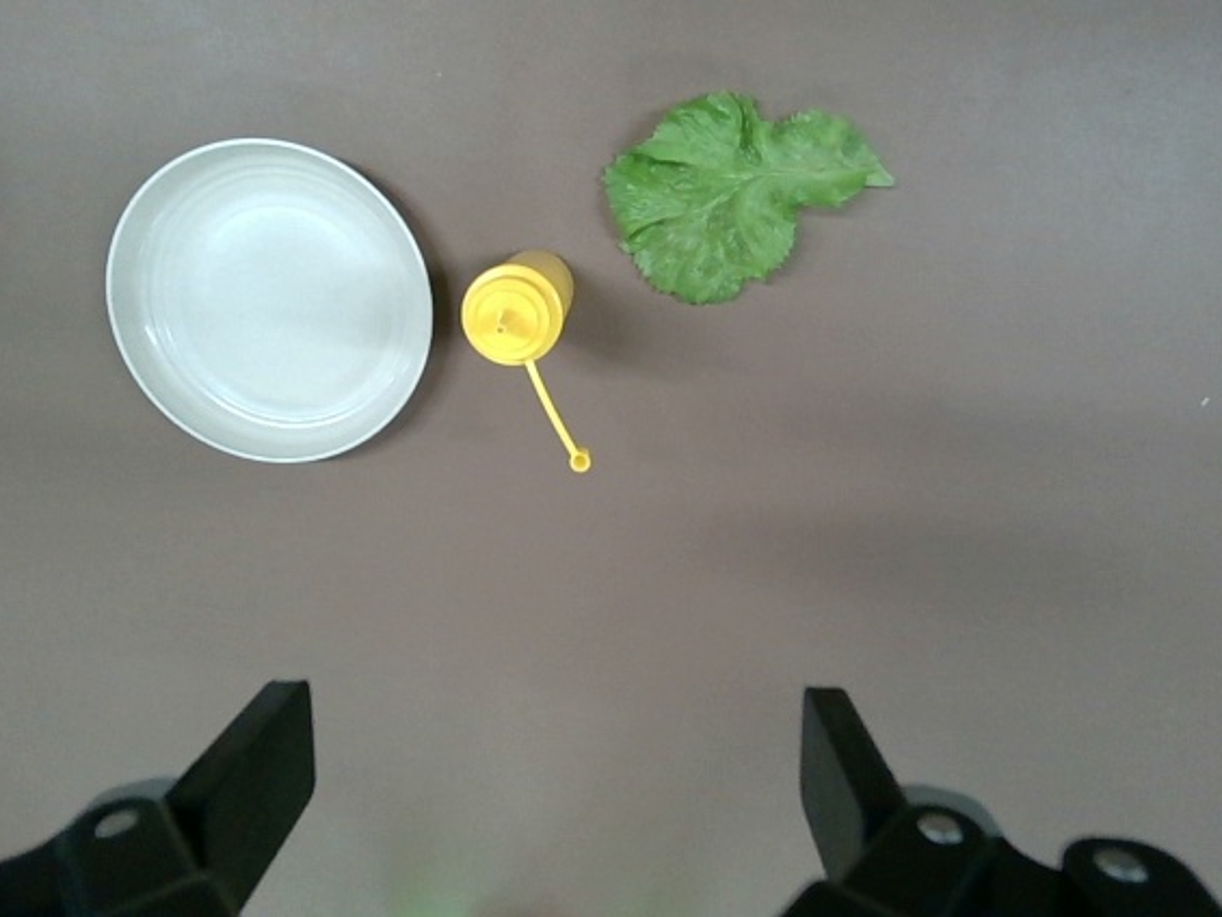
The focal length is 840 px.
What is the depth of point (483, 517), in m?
0.566
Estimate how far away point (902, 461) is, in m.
0.556
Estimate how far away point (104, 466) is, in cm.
55.6
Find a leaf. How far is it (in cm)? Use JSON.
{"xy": [708, 193], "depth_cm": 50.7}
